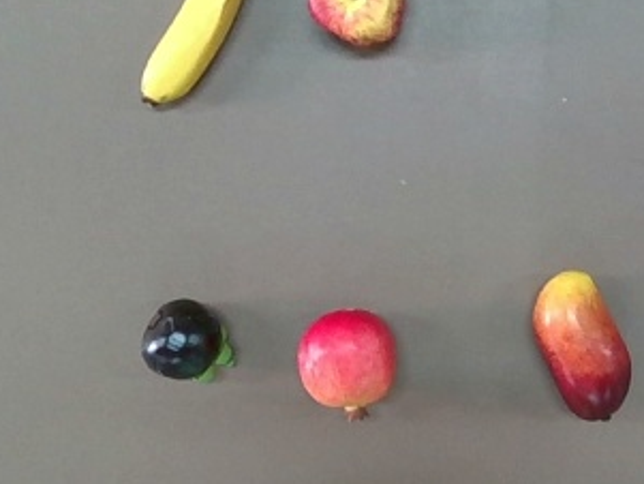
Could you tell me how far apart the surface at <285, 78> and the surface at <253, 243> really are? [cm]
13.5
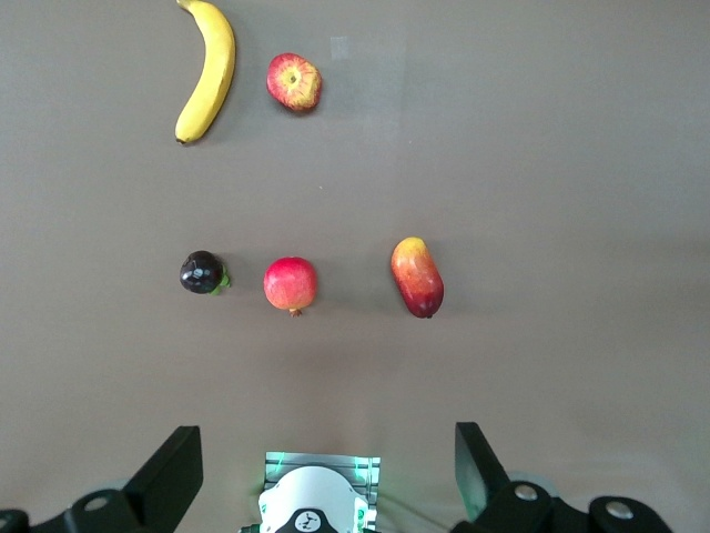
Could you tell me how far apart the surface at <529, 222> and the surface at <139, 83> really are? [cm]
59.9
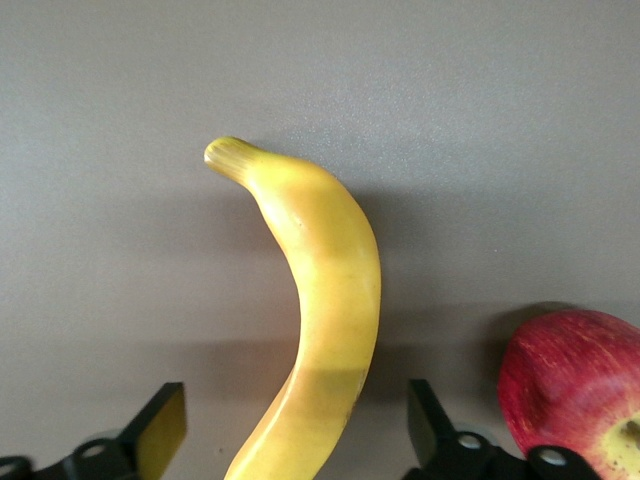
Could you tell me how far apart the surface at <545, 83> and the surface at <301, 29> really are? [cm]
10.7
